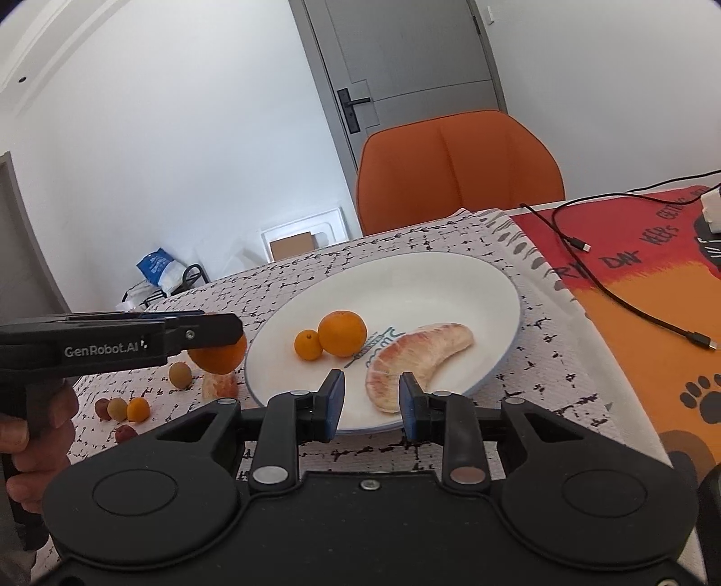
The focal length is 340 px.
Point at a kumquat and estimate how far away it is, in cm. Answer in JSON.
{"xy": [308, 344], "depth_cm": 25.9}
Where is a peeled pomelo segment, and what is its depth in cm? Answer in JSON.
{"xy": [417, 361], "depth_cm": 21.5}
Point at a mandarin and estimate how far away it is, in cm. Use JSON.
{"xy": [341, 332], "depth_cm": 25.0}
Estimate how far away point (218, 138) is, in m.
1.526
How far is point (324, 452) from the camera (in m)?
0.193
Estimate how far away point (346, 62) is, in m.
1.336
